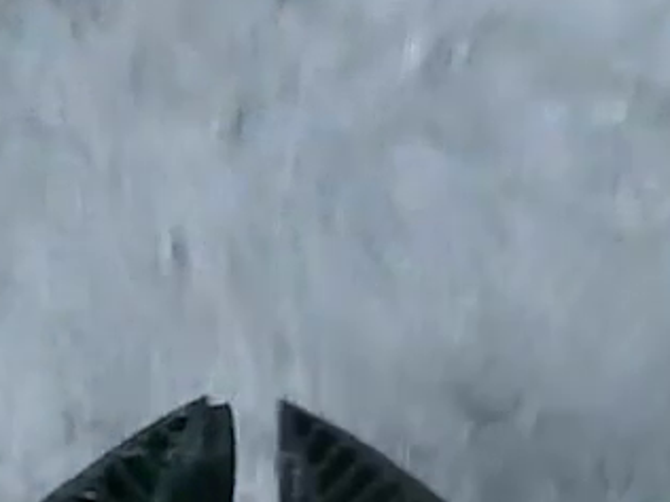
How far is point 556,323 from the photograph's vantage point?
198mm

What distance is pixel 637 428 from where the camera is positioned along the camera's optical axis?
19.2cm

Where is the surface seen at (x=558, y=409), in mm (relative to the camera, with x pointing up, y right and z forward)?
(-32, 44, 192)

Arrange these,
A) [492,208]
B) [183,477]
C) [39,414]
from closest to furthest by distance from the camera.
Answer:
[183,477] < [39,414] < [492,208]

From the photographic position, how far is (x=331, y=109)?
209 millimetres

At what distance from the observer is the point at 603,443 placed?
191 millimetres

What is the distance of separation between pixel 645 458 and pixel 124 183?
11.9 cm

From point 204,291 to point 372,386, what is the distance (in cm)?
3.9

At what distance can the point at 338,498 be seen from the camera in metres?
0.113

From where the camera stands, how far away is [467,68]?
21.6 cm

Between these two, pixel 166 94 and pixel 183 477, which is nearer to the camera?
pixel 183 477

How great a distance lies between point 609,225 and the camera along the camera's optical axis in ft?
0.678

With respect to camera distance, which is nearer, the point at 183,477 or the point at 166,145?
the point at 183,477

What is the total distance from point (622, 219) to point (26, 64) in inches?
5.16

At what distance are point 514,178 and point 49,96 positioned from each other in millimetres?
100

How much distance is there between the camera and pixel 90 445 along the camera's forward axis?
0.593ft

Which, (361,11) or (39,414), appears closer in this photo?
(39,414)

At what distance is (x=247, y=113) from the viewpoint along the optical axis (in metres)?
0.207

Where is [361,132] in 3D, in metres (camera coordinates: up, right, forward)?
(0.025, 0.006, 0.208)

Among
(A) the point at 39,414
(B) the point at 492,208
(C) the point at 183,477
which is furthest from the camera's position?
(B) the point at 492,208

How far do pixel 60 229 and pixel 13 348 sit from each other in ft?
0.085

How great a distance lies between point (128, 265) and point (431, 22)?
8.7 cm

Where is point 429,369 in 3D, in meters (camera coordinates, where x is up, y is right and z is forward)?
(-0.024, 0.019, 0.192)
